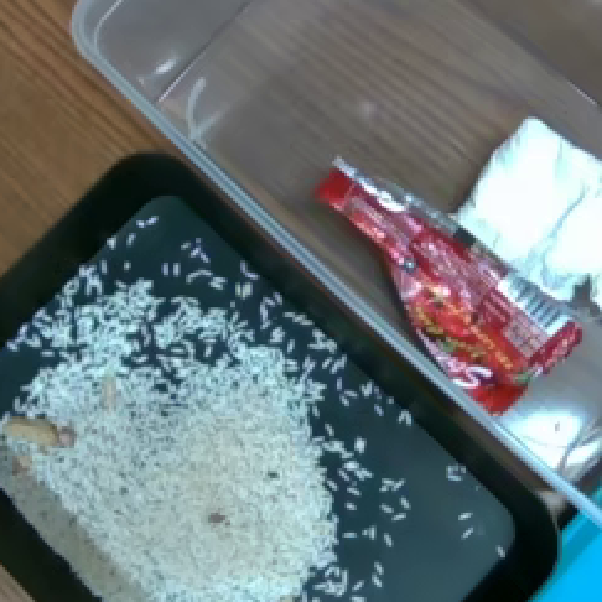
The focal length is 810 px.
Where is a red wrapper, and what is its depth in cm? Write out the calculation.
Position in the image: (496, 330)
Edge pixels: (336, 171), (537, 372)
Span in pixels = sqrt((537 - 336)^2 + (372 - 171)^2) = 284 px
Physical span: about 13.0 cm
Depth = focal length * physical span / span in pixels = 810 * 13.0 / 284 = 37.1 cm
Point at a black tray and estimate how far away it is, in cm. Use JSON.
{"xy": [149, 194], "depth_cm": 41.9}
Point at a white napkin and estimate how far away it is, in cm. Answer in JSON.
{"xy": [551, 211], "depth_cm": 37.2}
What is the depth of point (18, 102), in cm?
43.8
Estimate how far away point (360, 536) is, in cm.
38.9
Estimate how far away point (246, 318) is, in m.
0.41
